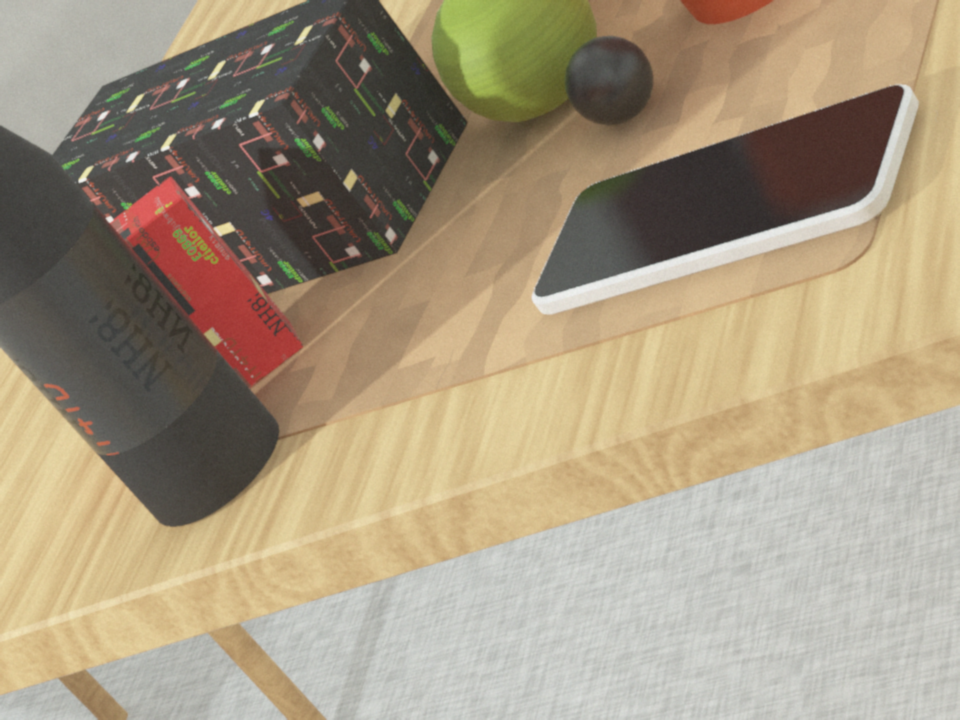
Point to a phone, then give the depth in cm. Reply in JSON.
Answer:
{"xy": [730, 200], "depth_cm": 79.0}

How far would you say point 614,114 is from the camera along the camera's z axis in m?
0.89

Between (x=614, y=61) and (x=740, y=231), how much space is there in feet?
0.45

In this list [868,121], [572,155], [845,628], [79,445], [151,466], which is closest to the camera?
[868,121]

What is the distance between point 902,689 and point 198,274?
1080 millimetres

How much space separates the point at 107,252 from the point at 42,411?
22.7 centimetres

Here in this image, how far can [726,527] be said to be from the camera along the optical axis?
212.8 cm

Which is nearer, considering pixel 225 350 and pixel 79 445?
pixel 225 350

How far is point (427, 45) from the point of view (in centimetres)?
108.8

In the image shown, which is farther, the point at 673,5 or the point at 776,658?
the point at 776,658

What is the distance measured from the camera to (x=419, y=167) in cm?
95.7

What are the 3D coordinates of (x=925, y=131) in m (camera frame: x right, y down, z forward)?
(0.150, -0.077, 0.769)

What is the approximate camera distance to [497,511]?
0.77 meters

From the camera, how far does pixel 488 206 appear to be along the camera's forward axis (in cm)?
91.8

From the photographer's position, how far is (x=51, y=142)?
386.4cm

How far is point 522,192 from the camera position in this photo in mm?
910

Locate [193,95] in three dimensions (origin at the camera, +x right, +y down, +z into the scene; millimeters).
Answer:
(-121, -112, 965)

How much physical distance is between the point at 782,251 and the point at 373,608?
1656 mm
